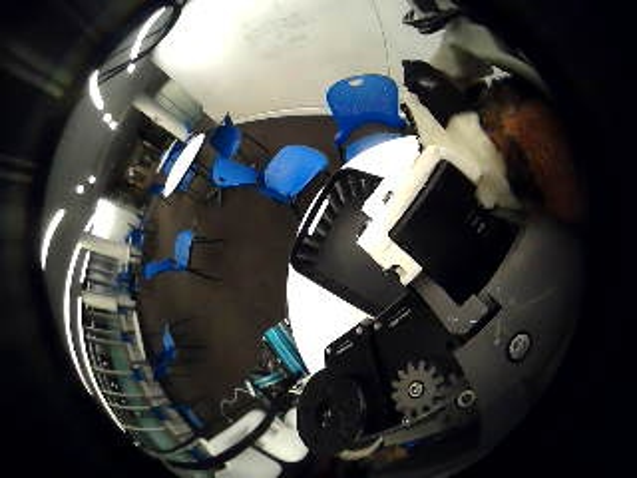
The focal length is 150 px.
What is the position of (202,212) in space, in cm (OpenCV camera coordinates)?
(-204.3, -42.1, 226.2)

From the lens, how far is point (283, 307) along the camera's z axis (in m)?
1.370

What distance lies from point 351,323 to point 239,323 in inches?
63.73

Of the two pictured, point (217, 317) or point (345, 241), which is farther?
point (217, 317)

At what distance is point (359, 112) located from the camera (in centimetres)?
69.5

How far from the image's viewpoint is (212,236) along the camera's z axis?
1.970 m

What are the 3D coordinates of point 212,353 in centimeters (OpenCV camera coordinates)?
(-143.6, 162.4, 142.9)

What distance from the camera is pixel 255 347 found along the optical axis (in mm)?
1313

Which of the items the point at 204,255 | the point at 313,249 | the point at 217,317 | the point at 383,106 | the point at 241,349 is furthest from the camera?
the point at 204,255

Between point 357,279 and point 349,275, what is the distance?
0.025 meters

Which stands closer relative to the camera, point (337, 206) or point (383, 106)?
point (337, 206)

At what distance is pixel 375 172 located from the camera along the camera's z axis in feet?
1.574

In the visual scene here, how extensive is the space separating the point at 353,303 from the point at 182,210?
394.3 cm

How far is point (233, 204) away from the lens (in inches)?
78.83

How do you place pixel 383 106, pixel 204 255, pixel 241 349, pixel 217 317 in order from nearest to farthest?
pixel 383 106 < pixel 241 349 < pixel 217 317 < pixel 204 255

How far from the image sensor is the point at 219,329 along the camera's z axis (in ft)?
4.900

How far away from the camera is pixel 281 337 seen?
49.9 cm

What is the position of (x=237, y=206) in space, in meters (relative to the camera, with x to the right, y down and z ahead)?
(-1.111, -0.418, 1.959)

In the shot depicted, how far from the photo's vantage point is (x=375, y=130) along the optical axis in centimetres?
127.9

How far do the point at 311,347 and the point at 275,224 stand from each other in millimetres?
1422

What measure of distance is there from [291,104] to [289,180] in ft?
6.277

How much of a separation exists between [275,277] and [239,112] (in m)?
3.386

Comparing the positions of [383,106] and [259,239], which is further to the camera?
[259,239]
